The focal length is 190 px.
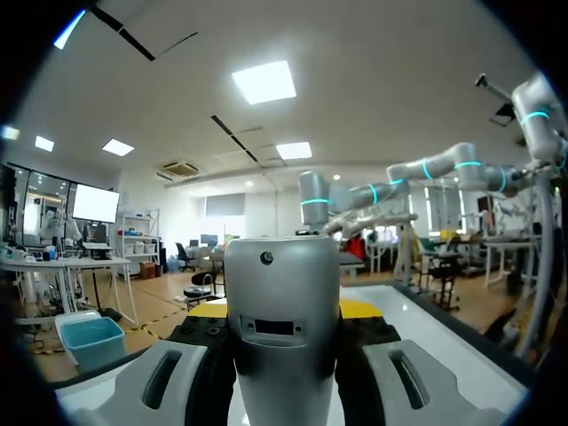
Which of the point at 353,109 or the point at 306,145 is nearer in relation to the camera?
the point at 353,109

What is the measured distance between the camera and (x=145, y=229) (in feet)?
13.093

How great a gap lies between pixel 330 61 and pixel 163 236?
5.522m

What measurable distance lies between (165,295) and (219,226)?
121.71 inches

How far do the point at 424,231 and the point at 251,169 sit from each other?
506.1 cm

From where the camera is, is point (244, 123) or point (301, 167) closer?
point (244, 123)

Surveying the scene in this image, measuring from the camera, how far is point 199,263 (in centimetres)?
500.8

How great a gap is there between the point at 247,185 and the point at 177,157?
2189 millimetres

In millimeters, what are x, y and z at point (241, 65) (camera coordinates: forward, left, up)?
(1371, 467, 1548)

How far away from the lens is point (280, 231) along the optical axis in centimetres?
529.2

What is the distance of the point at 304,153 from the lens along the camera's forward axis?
3553 mm

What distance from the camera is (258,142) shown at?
3.088 meters

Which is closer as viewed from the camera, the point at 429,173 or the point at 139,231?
the point at 429,173

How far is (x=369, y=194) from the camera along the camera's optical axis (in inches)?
30.49

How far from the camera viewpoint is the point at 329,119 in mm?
2425

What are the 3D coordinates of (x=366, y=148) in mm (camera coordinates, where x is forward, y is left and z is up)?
(3249, -1523, 1377)

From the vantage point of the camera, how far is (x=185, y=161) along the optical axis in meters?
3.521
